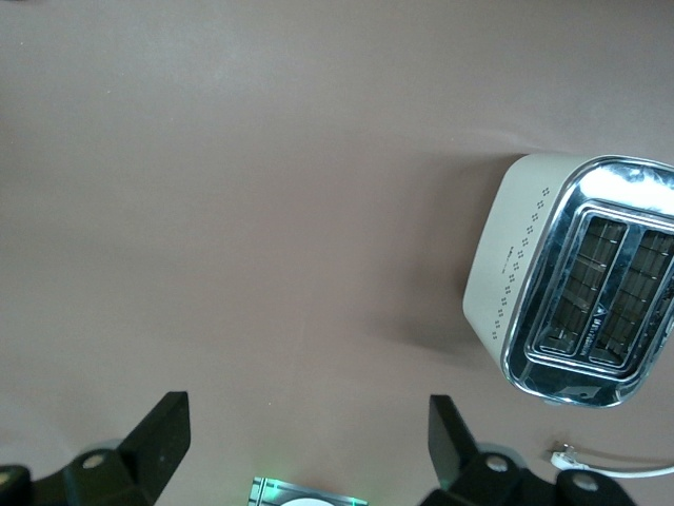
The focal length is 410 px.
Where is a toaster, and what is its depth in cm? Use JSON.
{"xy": [574, 279], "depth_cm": 40.9}
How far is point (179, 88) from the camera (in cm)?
51.9
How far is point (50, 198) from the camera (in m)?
0.559
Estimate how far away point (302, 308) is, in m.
0.590
